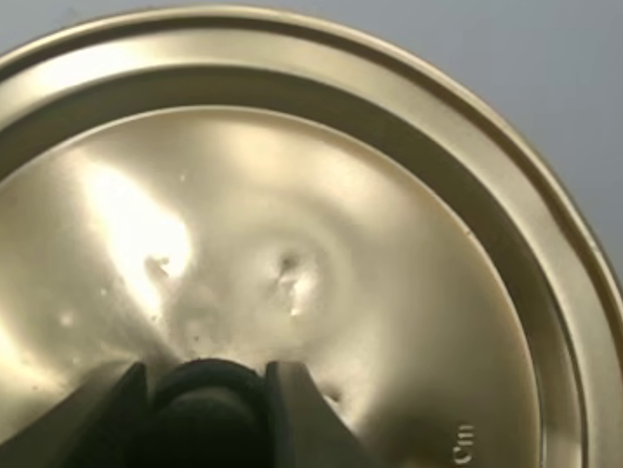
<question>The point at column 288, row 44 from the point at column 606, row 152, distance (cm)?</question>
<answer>26.2</answer>
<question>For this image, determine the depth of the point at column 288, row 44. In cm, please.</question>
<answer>13.6</answer>
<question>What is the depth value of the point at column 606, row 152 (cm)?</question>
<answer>34.8</answer>
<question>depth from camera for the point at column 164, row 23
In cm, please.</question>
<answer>13.4</answer>
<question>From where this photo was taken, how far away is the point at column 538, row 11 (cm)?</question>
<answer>32.3</answer>
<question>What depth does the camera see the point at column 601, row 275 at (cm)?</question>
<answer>13.6</answer>
